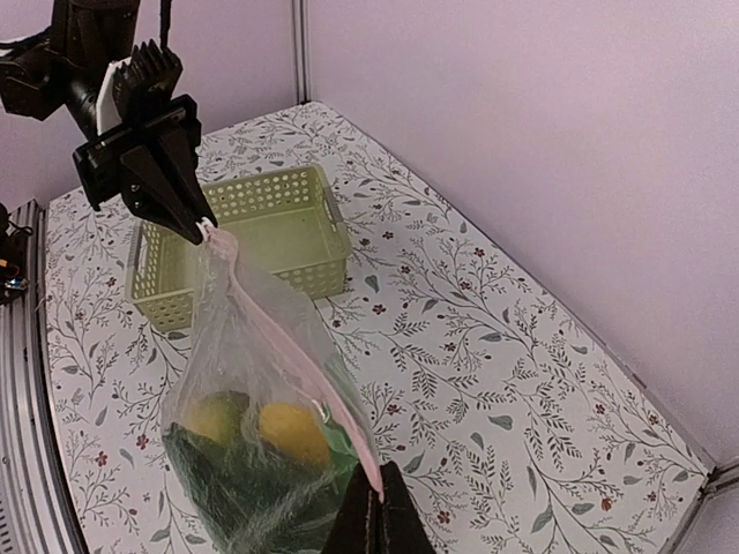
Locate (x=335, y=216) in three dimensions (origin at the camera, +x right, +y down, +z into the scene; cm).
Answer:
(-4.7, -7.8, 52.1)

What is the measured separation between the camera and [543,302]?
54.4 cm

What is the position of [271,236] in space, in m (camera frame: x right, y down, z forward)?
(-0.155, -0.061, 0.605)

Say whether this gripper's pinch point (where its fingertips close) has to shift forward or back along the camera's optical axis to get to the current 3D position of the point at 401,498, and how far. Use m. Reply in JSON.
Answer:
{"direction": "back", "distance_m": 0.020}

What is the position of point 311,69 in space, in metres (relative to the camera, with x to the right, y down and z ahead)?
(-0.150, -0.515, 0.891)

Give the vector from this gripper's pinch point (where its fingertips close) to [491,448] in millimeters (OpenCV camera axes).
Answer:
(136, 146, 313)

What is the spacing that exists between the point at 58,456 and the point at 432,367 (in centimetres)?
50.5

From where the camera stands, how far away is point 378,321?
515 millimetres

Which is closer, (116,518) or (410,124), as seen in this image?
(116,518)

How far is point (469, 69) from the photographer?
51.5 centimetres

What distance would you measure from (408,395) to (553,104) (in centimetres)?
40.3

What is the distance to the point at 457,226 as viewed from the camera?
0.640 metres

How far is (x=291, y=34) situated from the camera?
32.51 inches

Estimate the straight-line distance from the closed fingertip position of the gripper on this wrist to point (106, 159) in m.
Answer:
0.250

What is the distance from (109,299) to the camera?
51.3cm

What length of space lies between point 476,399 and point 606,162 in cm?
32.9

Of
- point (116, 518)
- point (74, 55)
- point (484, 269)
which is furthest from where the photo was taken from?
point (484, 269)

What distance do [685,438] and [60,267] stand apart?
3.383ft

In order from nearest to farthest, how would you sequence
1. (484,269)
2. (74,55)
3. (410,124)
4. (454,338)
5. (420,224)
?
(74,55)
(454,338)
(484,269)
(420,224)
(410,124)

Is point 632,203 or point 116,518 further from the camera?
point 632,203

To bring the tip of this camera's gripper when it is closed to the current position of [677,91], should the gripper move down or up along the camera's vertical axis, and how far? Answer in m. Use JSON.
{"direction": "up", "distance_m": 0.241}

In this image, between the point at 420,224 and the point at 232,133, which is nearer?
the point at 420,224

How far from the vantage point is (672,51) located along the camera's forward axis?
271mm

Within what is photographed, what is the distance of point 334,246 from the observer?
55.2cm

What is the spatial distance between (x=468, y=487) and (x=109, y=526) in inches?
16.10

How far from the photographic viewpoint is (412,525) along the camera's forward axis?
64 mm

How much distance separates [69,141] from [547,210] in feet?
3.128
